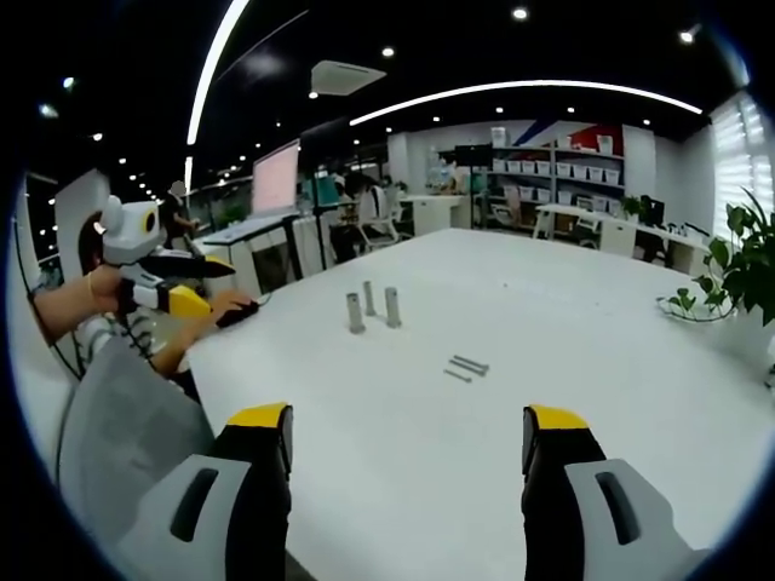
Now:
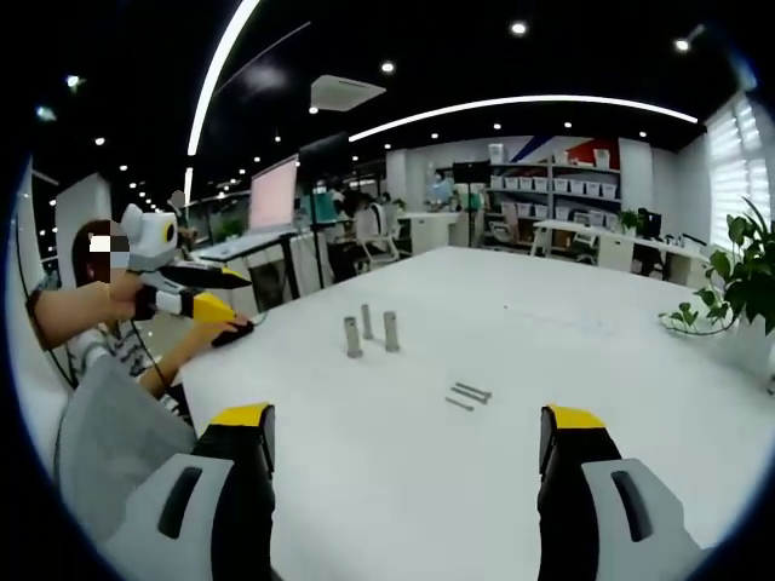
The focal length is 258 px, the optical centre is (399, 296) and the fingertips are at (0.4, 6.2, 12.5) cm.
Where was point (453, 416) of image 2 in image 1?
[451, 389]
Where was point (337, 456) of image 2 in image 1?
[340, 428]
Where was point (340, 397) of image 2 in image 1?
[343, 371]
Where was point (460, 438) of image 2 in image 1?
[458, 409]
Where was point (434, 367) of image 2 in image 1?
[433, 341]
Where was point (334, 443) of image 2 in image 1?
[338, 415]
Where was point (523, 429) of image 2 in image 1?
[519, 402]
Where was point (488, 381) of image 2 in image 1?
[485, 356]
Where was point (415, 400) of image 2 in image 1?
[415, 372]
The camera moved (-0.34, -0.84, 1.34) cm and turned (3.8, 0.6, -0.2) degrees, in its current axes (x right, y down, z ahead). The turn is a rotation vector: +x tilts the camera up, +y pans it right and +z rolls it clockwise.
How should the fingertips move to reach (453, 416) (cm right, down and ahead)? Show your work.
Same point in image 1: (451, 389)
Lens distortion: small
With the camera's turn undone = (451, 389) rotated by (-3.8, -0.6, 0.2) degrees = (449, 409)
Shift in y = 409 - 416 = -7 px, too small to triangulate
Depth by eye: about 26.7 cm
Right of the camera: about 6.2 cm
Down from the camera: about 13.8 cm
Offset = (right, down, depth) - fingertips = (6.2, 13.8, 26.7) - (0.4, 6.2, 12.5) = (5.8, 7.6, 14.2) cm
If I closed now, would that point be between the fingertips? no
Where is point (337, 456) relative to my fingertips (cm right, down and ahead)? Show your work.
Same point in image 1: (340, 428)
Lens distortion: too large to triangulate
Depth by eye: about 22.0 cm
Right of the camera: about -6.4 cm
Down from the camera: about 16.4 cm
Offset = (right, down, depth) - fingertips = (-6.4, 16.4, 22.0) - (0.4, 6.2, 12.5) = (-6.8, 10.2, 9.5) cm
If I closed now, would that point be between the fingertips? no
